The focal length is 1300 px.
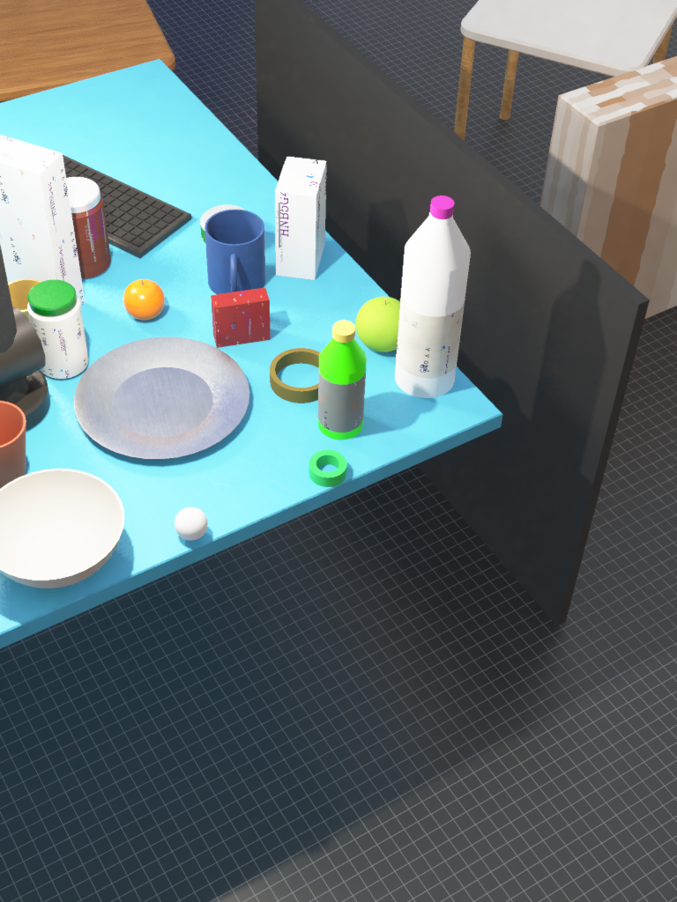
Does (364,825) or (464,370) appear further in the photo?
(464,370)

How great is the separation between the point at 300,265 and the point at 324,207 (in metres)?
0.103

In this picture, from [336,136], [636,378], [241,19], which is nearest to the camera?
[336,136]

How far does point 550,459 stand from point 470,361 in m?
0.244

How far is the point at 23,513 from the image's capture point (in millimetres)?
1669

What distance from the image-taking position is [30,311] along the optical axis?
180.1 cm

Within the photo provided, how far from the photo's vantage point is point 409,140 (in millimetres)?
2220

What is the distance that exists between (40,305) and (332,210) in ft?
3.057

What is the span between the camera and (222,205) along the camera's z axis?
2.115 m

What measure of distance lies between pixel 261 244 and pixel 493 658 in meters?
0.888

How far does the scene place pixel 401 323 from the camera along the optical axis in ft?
5.923

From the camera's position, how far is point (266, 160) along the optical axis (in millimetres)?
2764

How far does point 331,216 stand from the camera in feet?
8.498

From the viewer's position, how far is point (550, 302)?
79.92 inches

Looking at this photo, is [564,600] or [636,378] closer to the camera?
[564,600]

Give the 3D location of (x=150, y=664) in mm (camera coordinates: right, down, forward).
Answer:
(-338, 384, 2327)

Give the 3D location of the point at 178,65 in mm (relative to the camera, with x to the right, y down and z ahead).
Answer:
(-460, -1109, 3723)
